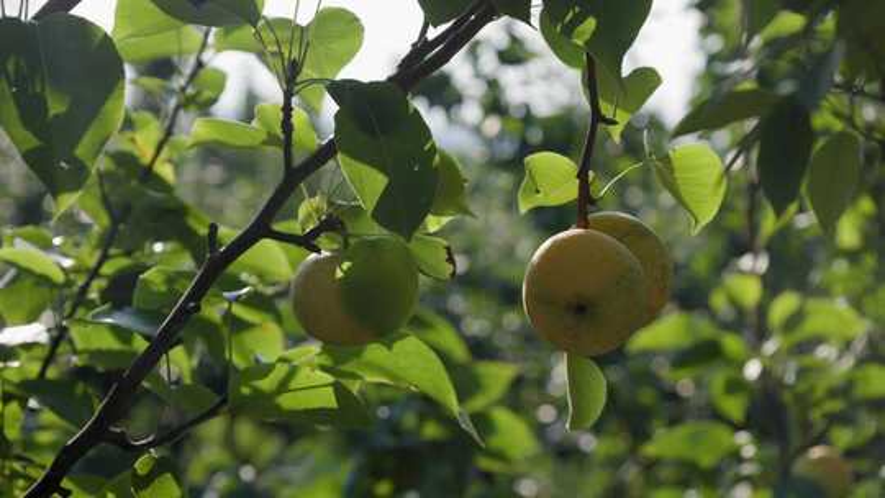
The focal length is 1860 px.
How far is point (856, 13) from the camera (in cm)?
88.1
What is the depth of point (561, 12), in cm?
92.8
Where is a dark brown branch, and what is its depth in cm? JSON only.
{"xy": [120, 213], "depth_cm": 136.1}
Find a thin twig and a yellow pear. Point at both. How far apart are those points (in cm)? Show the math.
Thin twig: at (589, 144), depth ≈ 98.5 cm
Yellow pear: at (585, 292), depth ≈ 96.1 cm
Gap across the image ≈ 7.8 cm
Depth gap = 98.5 - 96.1 = 2.4 cm
Total distance = sqrt(gap across the image^2 + depth gap^2) = sqrt(7.8^2 + 2.4^2) = 8.2 cm
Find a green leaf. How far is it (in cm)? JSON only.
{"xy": [400, 371], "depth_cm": 108.7}
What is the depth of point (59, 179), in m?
0.93
